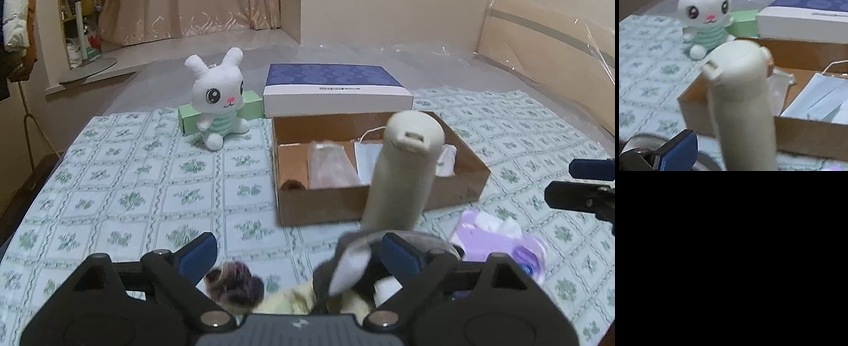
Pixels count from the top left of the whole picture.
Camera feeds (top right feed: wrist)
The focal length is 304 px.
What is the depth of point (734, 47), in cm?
29.1
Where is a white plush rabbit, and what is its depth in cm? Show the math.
Pixel: (707, 15)
Edge pixels: (678, 19), (729, 11)
Size in the image = sqrt((729 - 678)^2 + (19 - 11)^2) = 52 px
Physical size: about 11.4 cm
Depth = focal length * physical size / size in the image = 304 * 11.4 / 52 = 66.6 cm
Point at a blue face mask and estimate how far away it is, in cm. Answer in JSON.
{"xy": [828, 98], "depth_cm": 47.3}
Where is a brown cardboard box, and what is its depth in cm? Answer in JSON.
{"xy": [821, 138], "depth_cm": 36.7}
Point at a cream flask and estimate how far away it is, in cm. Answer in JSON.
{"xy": [743, 114], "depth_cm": 28.8}
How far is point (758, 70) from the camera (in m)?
0.279
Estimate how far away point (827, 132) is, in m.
0.359
